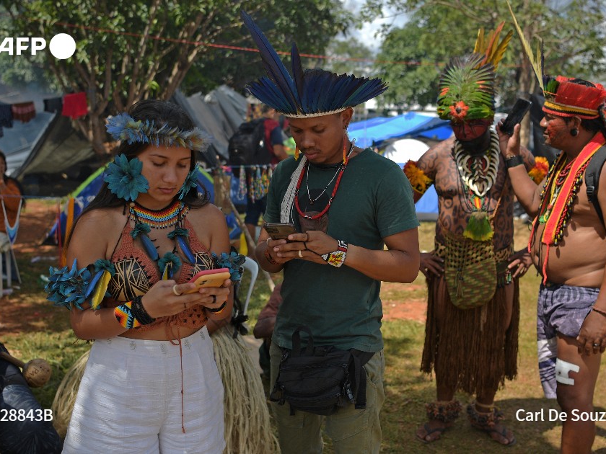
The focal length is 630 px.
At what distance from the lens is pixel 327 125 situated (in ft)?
7.81

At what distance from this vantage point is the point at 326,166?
2.51 meters

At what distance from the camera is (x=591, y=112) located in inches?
128

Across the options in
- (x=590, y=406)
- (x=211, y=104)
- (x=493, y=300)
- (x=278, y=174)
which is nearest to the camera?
(x=278, y=174)

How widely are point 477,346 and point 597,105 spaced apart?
1.64 meters

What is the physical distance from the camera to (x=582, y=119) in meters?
3.30

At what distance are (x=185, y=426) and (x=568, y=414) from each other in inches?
81.2

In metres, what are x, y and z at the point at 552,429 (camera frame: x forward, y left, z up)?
(4.34, -1.74, -1.41)

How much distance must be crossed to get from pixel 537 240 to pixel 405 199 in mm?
1467

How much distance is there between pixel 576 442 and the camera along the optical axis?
3.23 meters

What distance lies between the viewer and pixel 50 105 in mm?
12826

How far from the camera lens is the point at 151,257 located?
7.24ft

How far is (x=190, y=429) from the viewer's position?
2.22 meters

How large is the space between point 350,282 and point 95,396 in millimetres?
999

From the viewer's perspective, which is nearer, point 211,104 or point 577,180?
point 577,180

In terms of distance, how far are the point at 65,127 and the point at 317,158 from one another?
43.8ft

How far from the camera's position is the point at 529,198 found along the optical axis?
3755mm

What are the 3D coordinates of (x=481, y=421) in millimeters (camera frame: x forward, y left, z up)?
(4163, -1188, -1294)

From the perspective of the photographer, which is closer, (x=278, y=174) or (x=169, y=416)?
(x=169, y=416)

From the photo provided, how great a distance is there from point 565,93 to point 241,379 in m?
2.24

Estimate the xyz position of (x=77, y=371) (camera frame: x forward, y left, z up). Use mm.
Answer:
(3410, 1202, -772)

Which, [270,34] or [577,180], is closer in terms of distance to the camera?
[577,180]

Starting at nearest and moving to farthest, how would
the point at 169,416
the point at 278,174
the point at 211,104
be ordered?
the point at 169,416, the point at 278,174, the point at 211,104
